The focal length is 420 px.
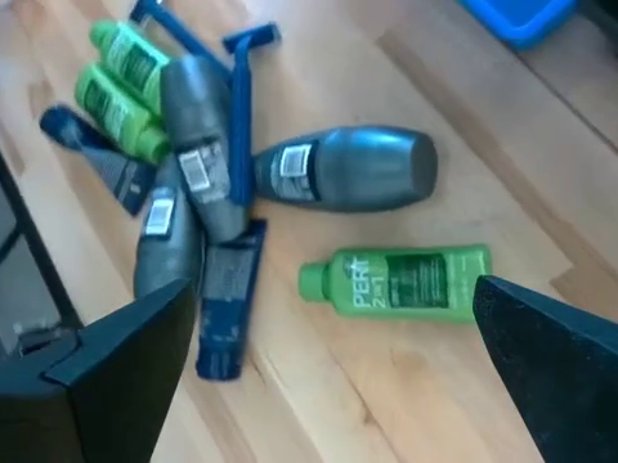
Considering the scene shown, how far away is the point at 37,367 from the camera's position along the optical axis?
0.204ft

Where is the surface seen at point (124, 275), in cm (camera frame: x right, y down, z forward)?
(-14.7, 3.5, 33.1)

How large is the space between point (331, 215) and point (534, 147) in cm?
11.2

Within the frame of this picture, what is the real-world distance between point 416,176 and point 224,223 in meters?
0.124

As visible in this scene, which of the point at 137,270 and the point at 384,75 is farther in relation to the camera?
the point at 137,270

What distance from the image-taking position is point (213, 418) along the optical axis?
0.964 feet

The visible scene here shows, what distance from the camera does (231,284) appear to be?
10.50 inches

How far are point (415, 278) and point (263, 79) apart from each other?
0.161 m

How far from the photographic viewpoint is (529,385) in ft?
0.286

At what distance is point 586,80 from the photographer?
0.633 ft

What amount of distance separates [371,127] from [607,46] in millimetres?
111

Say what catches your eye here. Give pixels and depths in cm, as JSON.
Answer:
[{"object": "green bottle", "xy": [397, 279], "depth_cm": 20.6}]

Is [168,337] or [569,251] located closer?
[168,337]

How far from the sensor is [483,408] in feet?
0.705

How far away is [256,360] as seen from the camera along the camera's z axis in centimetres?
27.6

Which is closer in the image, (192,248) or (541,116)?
(541,116)

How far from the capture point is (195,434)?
30.1cm

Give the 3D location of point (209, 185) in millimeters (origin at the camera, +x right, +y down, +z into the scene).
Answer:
(-61, -28, 254)
